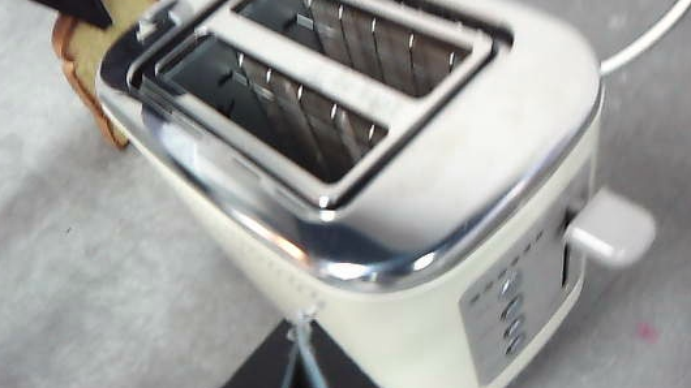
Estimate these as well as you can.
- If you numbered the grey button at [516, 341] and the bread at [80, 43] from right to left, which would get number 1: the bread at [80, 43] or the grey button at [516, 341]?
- the grey button
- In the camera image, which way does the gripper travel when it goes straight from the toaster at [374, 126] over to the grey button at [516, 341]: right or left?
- right
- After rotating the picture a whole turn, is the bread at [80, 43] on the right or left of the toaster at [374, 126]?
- left
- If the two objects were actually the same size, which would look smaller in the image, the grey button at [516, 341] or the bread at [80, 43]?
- the bread
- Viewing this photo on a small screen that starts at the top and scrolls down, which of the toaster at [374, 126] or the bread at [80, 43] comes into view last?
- the toaster
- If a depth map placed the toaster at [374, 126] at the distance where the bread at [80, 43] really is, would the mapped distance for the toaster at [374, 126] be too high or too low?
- too high
